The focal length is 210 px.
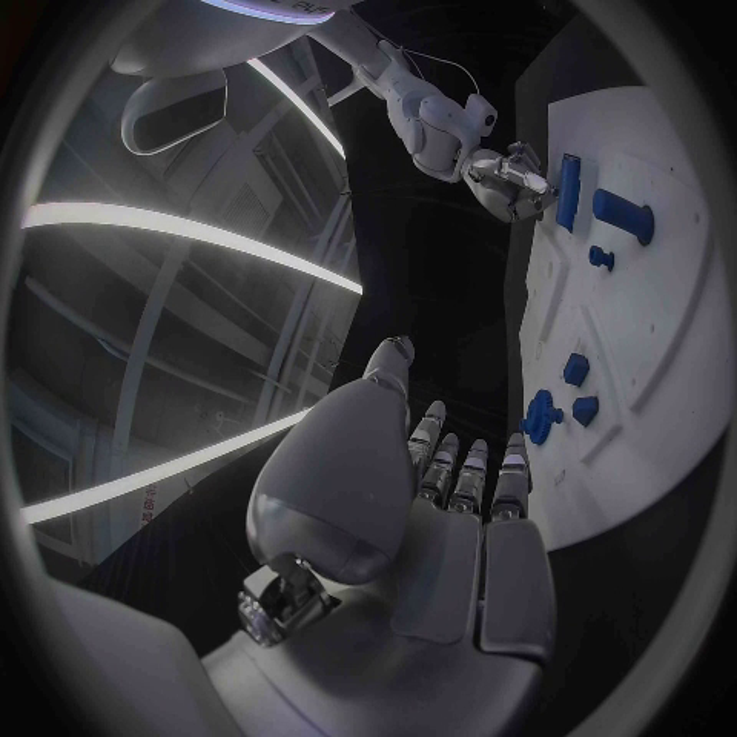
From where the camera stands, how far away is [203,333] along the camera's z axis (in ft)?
6.02

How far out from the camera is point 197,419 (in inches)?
76.37

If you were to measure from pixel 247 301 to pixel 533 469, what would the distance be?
267.0 centimetres

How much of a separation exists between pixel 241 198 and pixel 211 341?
1432mm

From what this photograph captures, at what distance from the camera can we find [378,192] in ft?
4.44

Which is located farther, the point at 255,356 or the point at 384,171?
the point at 255,356

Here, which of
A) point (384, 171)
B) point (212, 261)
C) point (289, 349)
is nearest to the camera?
point (384, 171)

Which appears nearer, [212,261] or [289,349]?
[212,261]

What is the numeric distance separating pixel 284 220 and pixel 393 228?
1.85 meters

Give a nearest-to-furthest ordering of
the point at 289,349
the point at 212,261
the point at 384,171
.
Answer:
the point at 384,171 → the point at 212,261 → the point at 289,349

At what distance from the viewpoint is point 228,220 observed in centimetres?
183.7

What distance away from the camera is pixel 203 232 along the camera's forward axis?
109.4cm

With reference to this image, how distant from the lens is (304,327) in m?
2.46

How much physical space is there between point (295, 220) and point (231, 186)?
3.155 ft

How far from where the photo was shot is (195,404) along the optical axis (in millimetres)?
1927

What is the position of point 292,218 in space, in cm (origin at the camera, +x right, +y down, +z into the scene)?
(-109.6, -169.5, 248.5)

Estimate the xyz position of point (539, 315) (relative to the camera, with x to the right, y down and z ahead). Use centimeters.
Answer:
(26.3, -6.8, 25.3)

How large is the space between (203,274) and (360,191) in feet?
5.70

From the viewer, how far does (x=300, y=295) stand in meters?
2.40

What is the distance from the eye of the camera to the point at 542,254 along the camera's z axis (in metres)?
0.24

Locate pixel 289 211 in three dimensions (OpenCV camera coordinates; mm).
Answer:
(-1133, -1772, 2431)

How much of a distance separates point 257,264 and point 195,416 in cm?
165.1

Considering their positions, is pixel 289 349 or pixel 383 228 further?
pixel 289 349
